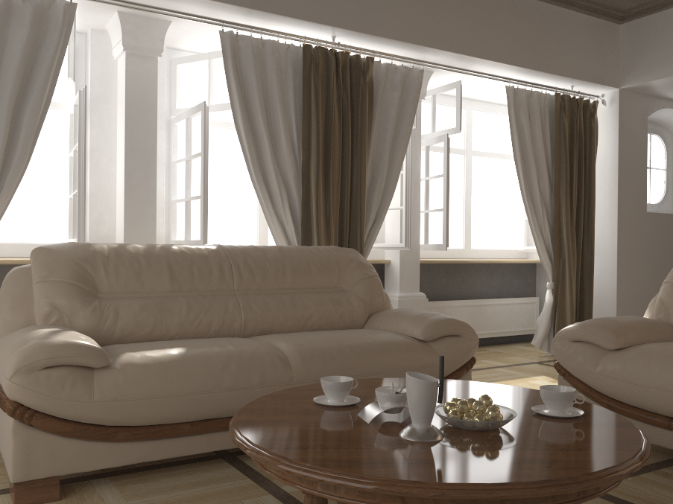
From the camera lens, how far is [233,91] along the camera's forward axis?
13.3 ft

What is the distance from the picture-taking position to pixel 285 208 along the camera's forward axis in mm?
4240

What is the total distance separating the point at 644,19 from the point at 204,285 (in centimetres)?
451

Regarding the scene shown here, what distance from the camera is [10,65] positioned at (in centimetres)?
341

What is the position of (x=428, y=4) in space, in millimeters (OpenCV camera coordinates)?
(641, -1729, 4619)

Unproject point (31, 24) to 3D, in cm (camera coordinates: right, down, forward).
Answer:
(-159, -118, 344)

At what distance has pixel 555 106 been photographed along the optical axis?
17.9 ft

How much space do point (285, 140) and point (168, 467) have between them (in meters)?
2.26

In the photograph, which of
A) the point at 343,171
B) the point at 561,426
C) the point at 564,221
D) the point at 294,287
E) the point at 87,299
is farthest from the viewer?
the point at 564,221

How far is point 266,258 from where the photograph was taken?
341 centimetres

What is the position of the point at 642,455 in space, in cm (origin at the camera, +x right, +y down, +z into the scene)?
(74, 49, 159)

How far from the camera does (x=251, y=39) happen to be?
4.09 metres

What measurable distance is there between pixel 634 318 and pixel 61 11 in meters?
3.33

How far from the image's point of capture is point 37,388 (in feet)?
7.24

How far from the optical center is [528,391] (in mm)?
2276

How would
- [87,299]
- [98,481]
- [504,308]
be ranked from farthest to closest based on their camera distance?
[504,308], [87,299], [98,481]

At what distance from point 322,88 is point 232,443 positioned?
2509mm

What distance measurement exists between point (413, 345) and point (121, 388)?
1.34 metres

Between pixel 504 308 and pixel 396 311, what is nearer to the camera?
pixel 396 311

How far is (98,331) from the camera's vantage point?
282cm

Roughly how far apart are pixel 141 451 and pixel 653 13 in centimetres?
525

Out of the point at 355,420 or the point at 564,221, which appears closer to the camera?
the point at 355,420
